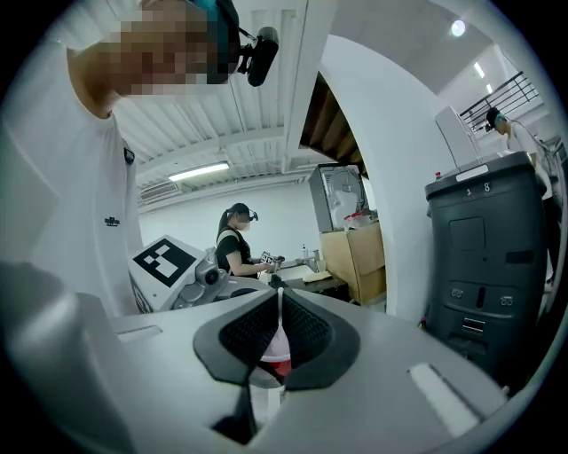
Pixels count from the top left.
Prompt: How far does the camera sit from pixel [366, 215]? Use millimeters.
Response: 1166 mm.

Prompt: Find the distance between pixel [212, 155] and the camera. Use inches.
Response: 84.3 in.

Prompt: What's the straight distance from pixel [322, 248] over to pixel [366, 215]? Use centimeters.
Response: 53.2 cm.

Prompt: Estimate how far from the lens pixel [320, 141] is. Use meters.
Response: 2.064 m.

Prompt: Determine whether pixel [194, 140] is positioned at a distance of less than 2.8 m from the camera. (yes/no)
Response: Yes.

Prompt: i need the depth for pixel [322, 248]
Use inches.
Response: 46.6 in.

